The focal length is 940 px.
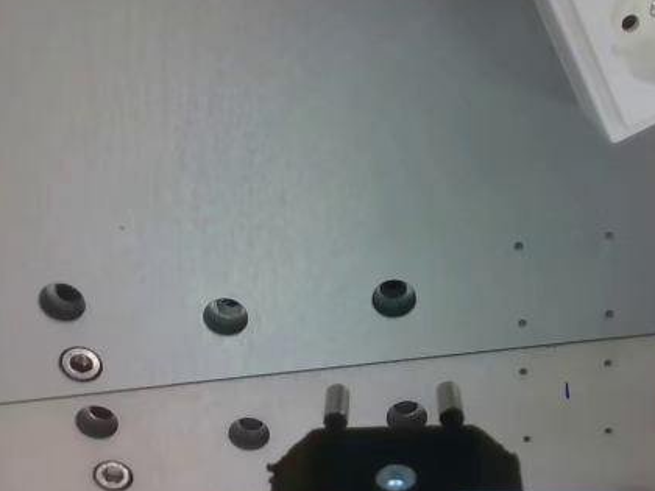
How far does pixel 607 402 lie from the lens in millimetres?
408

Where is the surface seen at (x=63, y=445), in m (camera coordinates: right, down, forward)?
(-0.117, 0.089, 0.425)

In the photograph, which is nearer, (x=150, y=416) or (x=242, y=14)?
(x=242, y=14)

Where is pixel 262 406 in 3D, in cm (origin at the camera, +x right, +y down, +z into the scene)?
(-2.8, 7.0, 41.2)

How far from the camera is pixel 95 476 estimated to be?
43.1 centimetres

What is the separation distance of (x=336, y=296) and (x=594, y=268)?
4.18 inches

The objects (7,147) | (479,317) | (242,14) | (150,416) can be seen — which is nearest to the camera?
(242,14)

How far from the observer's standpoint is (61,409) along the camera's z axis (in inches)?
16.41

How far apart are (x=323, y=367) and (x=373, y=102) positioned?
11.9 centimetres

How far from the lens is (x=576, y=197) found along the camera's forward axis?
365mm

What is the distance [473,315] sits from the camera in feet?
1.278

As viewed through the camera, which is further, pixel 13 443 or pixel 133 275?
pixel 13 443

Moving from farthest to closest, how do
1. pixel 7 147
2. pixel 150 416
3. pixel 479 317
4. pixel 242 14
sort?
pixel 150 416 > pixel 479 317 > pixel 7 147 > pixel 242 14

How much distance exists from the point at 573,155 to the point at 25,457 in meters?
0.272

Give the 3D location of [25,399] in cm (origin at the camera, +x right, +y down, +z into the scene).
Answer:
(-13.0, 6.7, 41.5)

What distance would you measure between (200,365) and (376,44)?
0.512 feet

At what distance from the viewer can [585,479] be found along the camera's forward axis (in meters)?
0.425

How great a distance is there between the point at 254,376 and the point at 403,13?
0.165 metres

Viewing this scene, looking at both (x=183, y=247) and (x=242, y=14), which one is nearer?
(x=242, y=14)

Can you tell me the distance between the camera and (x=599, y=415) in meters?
0.410

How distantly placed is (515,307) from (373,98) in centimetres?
10.7

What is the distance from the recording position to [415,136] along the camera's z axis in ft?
1.170

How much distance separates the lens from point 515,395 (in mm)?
406
